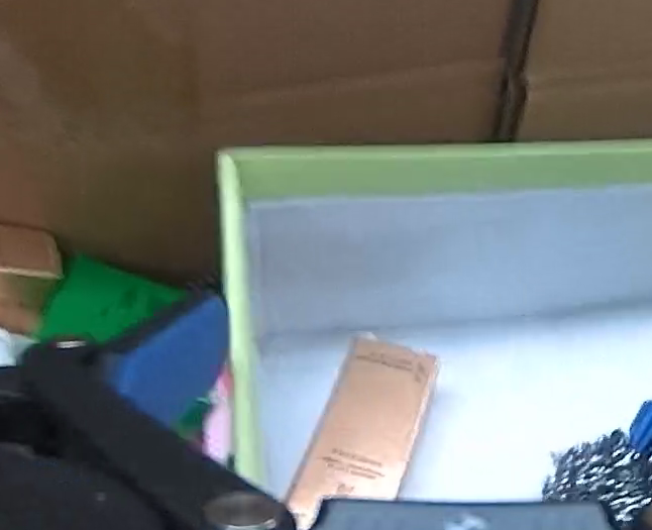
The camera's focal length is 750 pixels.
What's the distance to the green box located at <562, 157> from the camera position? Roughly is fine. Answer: 23 centimetres
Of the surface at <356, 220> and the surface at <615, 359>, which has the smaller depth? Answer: The surface at <356, 220>
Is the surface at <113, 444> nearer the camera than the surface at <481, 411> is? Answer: Yes
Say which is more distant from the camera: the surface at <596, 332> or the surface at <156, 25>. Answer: The surface at <596, 332>
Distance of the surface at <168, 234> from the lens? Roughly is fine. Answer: 28 centimetres
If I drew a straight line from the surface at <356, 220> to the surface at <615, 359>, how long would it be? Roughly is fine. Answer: 12 centimetres
